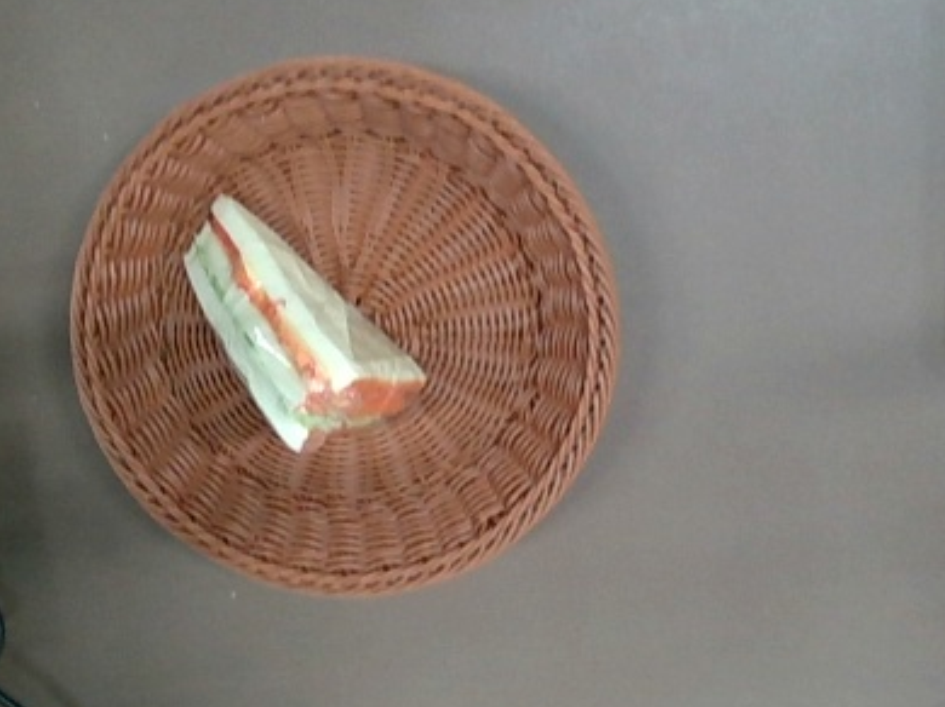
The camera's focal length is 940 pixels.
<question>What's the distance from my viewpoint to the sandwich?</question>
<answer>0.449 m</answer>
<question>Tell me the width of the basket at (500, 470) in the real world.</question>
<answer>0.291 m</answer>
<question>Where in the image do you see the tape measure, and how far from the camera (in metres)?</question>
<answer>This photo doesn't show any tape measure.</answer>
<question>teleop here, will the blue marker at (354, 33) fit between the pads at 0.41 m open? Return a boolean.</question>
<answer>No blue marker in view, so I can't say.</answer>
